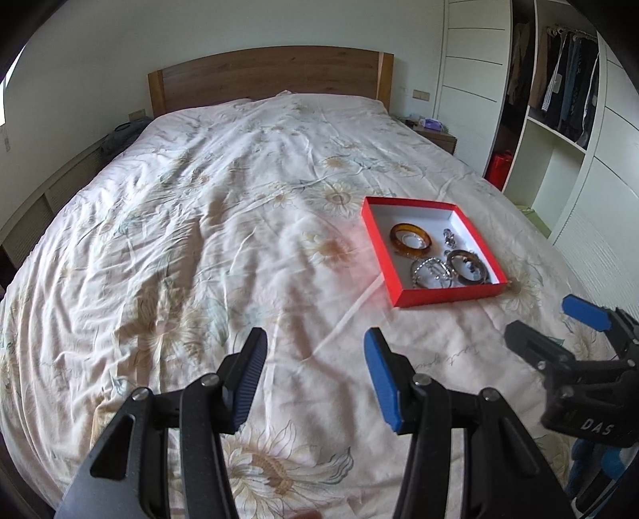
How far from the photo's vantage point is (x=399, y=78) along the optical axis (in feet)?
4.823

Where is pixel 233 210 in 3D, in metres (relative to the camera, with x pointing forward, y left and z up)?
(0.446, 0.160, 0.113)

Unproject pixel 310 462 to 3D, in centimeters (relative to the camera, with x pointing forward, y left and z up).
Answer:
(16.8, 0.6, -17.1)

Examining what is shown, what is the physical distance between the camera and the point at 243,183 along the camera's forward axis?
0.526 meters

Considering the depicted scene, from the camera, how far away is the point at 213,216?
423 millimetres

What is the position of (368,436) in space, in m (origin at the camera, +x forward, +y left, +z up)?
(0.198, -0.051, -0.166)

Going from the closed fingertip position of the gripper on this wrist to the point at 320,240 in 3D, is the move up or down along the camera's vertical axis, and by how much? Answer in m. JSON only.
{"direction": "up", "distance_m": 0.080}

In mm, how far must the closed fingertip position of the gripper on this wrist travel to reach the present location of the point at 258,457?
139

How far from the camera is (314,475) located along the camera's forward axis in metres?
0.157

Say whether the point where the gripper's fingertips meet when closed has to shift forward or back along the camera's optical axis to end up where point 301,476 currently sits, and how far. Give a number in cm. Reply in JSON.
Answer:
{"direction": "forward", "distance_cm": 2.3}

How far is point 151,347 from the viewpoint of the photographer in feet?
0.804

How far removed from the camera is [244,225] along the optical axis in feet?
1.367

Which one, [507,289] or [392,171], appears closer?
[507,289]

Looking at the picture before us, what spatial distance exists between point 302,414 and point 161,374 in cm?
16.6

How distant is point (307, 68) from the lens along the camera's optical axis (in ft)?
4.366

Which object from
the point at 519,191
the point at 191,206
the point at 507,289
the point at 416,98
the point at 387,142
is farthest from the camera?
the point at 416,98

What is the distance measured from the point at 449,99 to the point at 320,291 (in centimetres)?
213.5

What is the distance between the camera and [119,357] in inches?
8.21

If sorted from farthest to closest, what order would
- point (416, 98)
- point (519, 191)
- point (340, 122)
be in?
point (416, 98)
point (519, 191)
point (340, 122)

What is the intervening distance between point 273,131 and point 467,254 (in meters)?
0.840

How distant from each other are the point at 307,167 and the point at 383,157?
24.8 cm

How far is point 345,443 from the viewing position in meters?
0.191

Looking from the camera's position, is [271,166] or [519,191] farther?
[519,191]

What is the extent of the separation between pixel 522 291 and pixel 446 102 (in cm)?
200.4

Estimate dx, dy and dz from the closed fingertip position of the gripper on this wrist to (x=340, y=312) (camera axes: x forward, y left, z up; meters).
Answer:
(0.176, -0.030, -0.020)

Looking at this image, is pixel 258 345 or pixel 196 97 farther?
pixel 196 97

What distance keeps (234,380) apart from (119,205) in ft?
2.295
